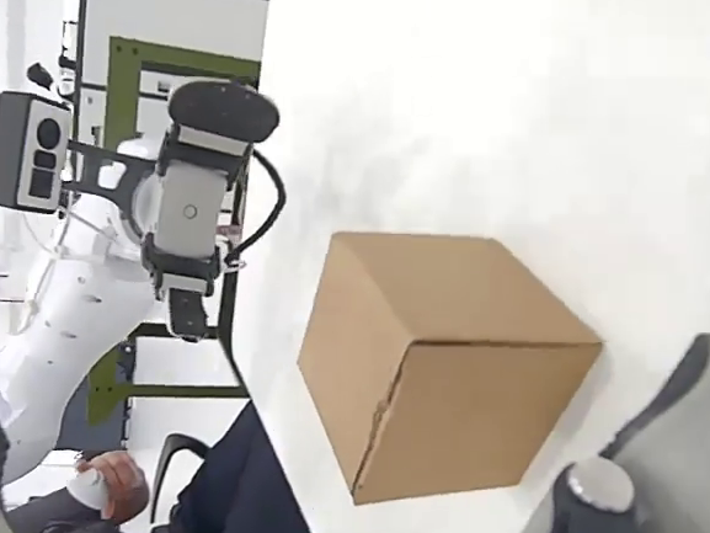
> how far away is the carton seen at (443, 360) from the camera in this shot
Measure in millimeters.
203 mm, roughly.
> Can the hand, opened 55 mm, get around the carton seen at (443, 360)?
no
